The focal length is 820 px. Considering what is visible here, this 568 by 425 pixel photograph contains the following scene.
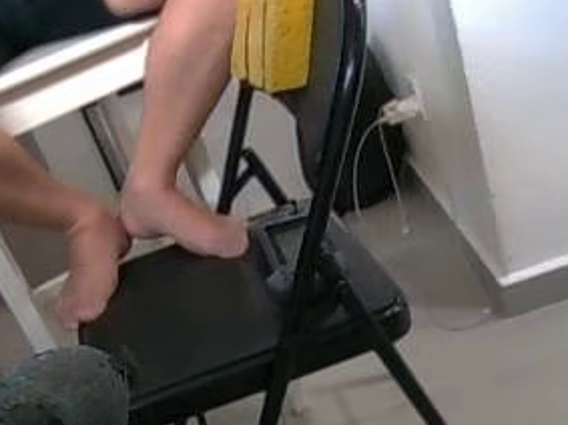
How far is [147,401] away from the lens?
826 millimetres

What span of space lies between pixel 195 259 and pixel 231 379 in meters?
0.27

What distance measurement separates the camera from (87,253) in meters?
1.07

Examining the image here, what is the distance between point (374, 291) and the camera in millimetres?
870

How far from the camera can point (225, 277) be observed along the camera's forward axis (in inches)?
39.36

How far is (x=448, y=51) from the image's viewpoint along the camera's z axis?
1275 mm

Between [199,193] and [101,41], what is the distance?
0.780 ft

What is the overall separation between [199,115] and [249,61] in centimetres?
14.8

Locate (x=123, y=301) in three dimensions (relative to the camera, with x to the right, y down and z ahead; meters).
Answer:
(-0.200, 0.112, 1.022)

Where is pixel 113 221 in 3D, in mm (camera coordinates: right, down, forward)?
(-230, 13, 1116)

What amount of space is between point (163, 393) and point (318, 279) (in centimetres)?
19.8

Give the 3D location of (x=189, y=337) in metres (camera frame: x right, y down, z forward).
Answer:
(-0.104, 0.140, 0.906)

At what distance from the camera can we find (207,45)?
1013 millimetres

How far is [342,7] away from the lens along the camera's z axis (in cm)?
75.3

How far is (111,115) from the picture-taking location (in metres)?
1.29

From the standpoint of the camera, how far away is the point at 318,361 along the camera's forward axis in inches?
32.97
